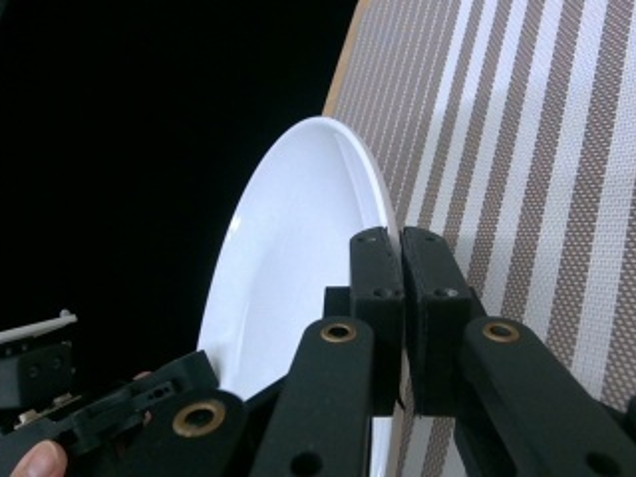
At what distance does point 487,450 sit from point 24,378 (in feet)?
0.93

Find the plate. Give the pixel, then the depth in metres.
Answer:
[287,261], 0.219 metres

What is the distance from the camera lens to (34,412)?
0.27m

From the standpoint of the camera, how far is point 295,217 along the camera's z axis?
8.57 inches

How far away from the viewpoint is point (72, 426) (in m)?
0.23

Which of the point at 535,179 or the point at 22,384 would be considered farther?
the point at 22,384

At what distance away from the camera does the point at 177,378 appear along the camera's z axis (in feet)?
0.80

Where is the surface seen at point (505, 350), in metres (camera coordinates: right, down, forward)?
(0.028, 0.017, 0.062)

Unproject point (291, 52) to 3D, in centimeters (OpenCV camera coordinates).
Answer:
(-5.2, -37.2, 87.1)

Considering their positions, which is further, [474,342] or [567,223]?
[567,223]

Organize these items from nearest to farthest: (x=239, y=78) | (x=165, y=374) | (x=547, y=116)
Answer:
1. (x=547, y=116)
2. (x=165, y=374)
3. (x=239, y=78)

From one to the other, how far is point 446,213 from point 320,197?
0.07 m

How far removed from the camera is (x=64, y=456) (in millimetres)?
221

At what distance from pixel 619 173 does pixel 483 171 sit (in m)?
0.07

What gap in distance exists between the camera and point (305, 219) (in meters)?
0.21

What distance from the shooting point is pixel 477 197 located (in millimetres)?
203

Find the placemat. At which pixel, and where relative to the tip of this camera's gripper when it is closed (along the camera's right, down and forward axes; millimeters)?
(577,150), offset (84, -42, 52)

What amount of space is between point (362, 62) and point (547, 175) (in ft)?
0.81

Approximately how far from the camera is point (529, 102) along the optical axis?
0.19 meters
